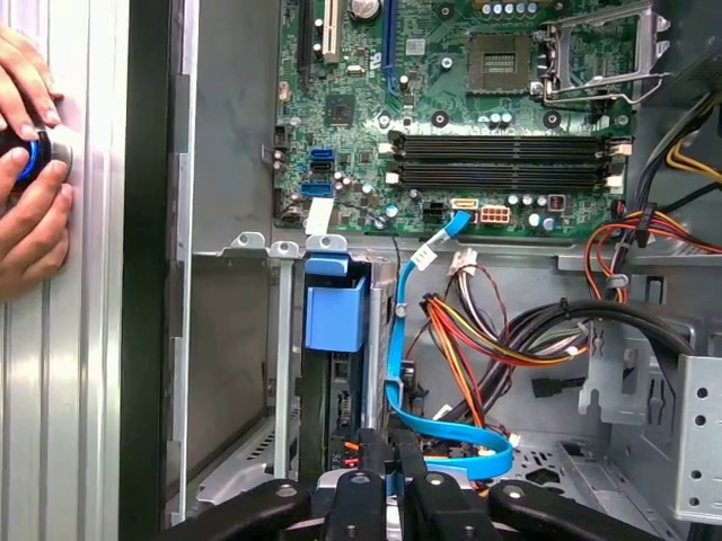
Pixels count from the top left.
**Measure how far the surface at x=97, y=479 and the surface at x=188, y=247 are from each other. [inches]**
~12.6 inches

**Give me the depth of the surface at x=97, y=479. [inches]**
~15.2 inches

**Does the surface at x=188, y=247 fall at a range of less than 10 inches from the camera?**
yep

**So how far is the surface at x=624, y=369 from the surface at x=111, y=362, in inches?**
~15.3 inches

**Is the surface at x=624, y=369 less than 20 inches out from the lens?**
yep

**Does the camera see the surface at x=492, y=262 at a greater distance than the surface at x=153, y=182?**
yep

